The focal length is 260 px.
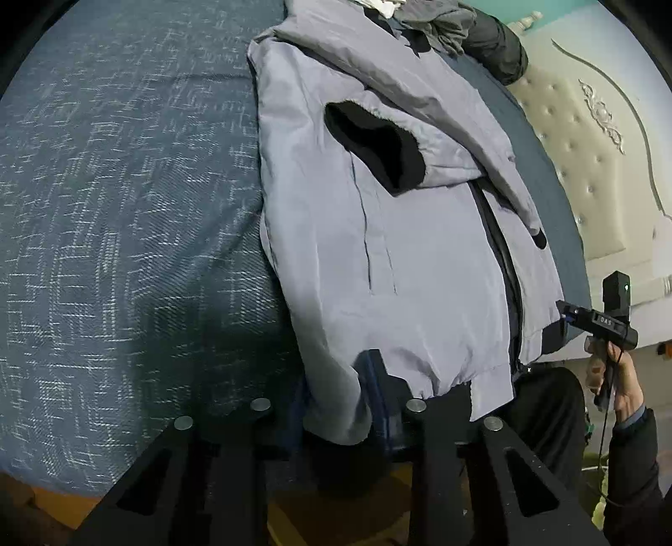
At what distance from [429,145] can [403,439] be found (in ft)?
0.752

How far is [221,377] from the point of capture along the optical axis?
10.0 centimetres

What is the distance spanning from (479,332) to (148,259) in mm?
217

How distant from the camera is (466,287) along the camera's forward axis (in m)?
0.184

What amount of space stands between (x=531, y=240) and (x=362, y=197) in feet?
0.938

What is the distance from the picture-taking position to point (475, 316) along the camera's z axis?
0.585 ft

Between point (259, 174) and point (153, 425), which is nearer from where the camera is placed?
point (153, 425)

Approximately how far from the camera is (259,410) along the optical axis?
74 mm

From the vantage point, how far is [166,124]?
108 millimetres

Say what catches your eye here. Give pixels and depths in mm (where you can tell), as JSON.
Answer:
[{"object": "padded headboard", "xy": [588, 167]}, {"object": "grey jacket", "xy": [420, 273], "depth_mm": 167}, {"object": "blue patterned bed cover", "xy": [125, 209], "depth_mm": 90}]

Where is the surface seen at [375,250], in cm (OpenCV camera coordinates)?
(2.3, -2.0, 15.5)

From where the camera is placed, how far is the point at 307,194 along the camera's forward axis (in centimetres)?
12.7

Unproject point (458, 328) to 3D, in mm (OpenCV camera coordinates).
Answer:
(85, 31, 166)

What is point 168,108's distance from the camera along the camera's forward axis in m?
0.110

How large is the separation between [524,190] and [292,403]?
0.428m

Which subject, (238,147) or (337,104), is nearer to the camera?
(238,147)

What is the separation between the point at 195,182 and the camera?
0.112 metres

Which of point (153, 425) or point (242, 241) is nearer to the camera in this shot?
point (153, 425)
